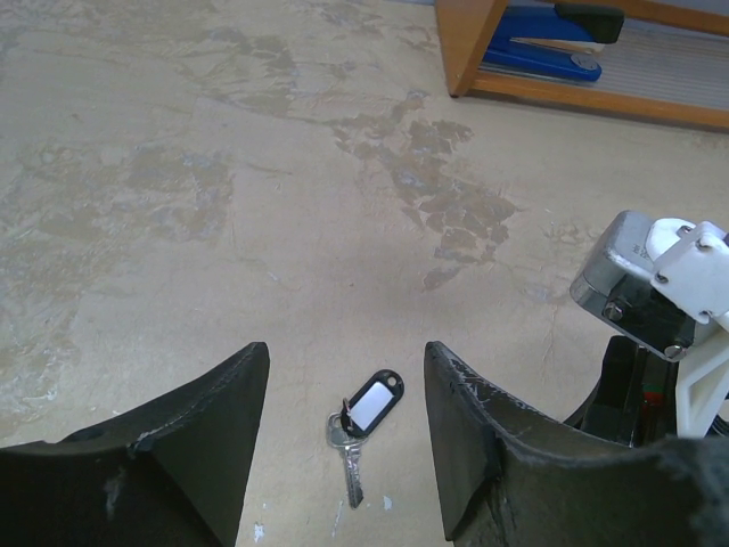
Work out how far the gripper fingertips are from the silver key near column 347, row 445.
132 mm from the fingertips.

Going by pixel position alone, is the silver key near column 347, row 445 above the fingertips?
No.

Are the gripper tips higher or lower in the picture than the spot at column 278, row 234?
The gripper tips are lower in the picture.

